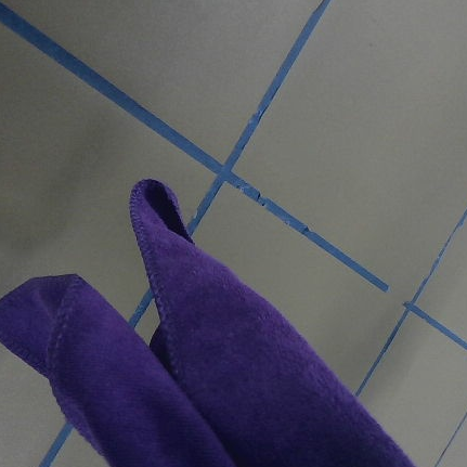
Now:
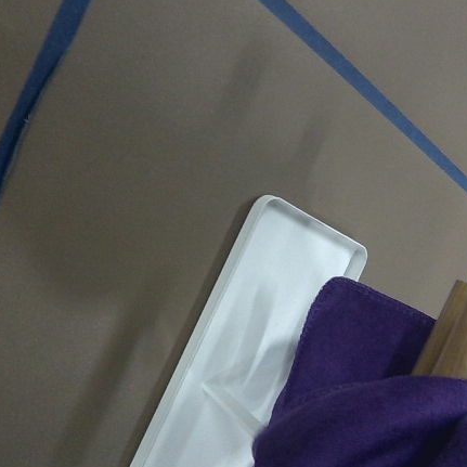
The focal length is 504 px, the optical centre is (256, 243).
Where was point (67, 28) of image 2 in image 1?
out of view
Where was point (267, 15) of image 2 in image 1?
out of view
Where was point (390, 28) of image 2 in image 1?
out of view
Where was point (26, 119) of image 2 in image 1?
out of view
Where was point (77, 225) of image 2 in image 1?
out of view
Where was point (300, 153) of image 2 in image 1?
out of view
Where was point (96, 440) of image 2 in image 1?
out of view
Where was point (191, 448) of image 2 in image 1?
out of view
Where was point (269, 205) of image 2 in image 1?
out of view
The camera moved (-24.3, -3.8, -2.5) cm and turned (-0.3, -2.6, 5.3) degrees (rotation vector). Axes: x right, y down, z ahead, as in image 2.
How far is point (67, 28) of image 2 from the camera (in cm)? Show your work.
Same point in image 1: out of view, so can't triangulate
Depth by eye ~ 20.7 cm
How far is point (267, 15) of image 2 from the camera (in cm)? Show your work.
Same point in image 1: out of view, so can't triangulate
Depth by eye ~ 26.0 cm
